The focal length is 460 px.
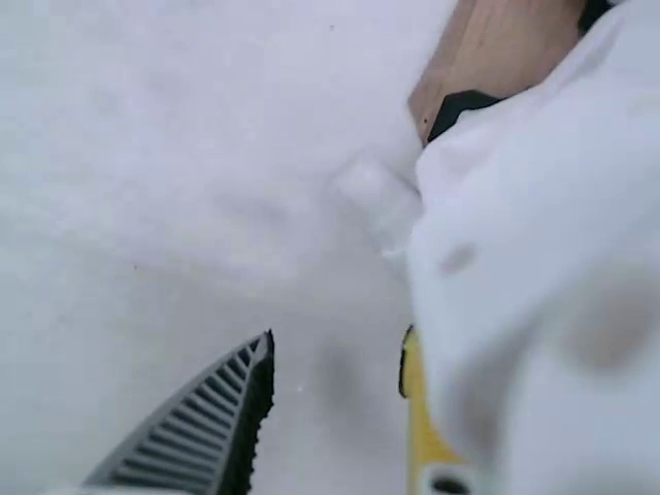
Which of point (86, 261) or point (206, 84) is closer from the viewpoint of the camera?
point (206, 84)

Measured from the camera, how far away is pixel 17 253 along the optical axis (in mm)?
185

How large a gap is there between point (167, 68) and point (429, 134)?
8.0cm

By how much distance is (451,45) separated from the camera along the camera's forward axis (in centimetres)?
12.5

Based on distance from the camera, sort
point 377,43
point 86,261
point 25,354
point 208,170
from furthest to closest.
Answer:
point 25,354
point 86,261
point 208,170
point 377,43

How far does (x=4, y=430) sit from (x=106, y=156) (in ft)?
0.61

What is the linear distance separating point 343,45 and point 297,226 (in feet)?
0.19

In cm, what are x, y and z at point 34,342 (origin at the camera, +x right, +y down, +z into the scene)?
(-13.2, 4.2, 20.8)

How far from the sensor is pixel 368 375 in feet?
0.62

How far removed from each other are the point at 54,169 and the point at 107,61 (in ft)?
0.15

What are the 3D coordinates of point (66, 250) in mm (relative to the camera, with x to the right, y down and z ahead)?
(-101, 1, 179)

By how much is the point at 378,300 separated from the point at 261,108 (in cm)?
7.8

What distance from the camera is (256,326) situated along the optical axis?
184 millimetres

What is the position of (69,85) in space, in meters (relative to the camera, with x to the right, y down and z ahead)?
(-0.082, -0.051, 0.147)

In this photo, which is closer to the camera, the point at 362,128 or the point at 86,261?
the point at 362,128

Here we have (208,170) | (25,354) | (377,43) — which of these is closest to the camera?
(377,43)

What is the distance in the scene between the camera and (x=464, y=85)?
12.9 cm

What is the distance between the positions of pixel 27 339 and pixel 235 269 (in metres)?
0.11

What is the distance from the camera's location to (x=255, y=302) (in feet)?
0.58

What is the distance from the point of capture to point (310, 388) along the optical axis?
197mm

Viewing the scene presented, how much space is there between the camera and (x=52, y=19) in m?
0.14

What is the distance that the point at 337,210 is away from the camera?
15.4 centimetres

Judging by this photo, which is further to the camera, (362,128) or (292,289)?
(292,289)
